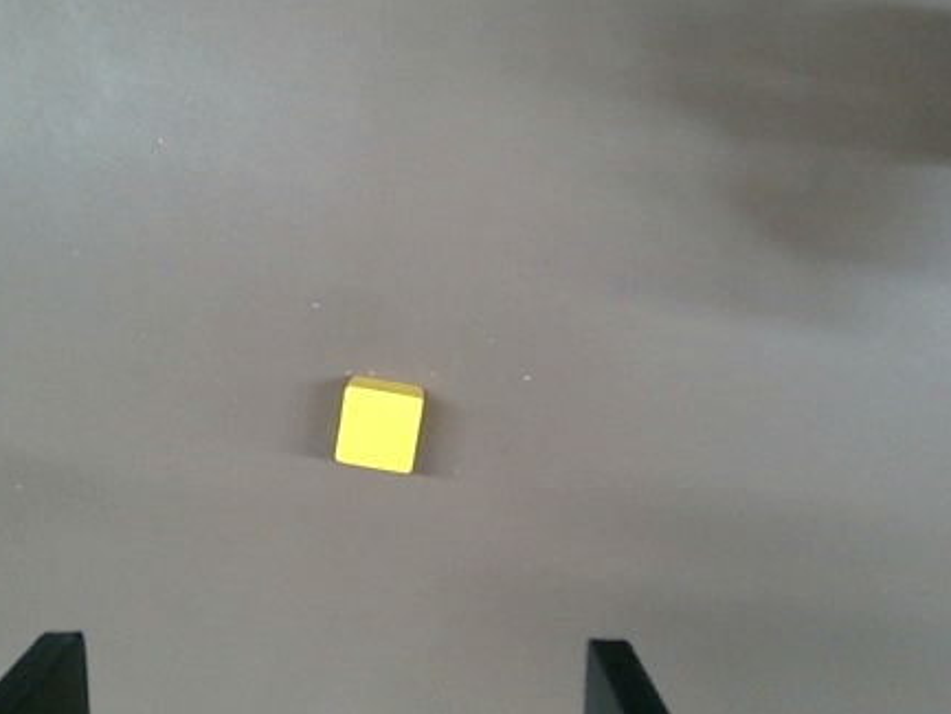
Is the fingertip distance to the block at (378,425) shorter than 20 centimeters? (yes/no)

no

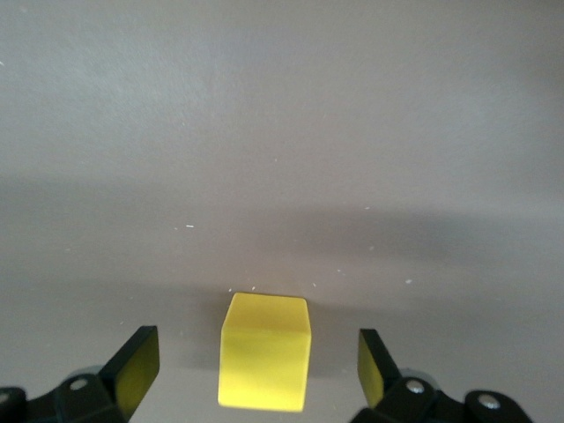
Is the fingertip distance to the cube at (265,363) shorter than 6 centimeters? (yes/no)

yes

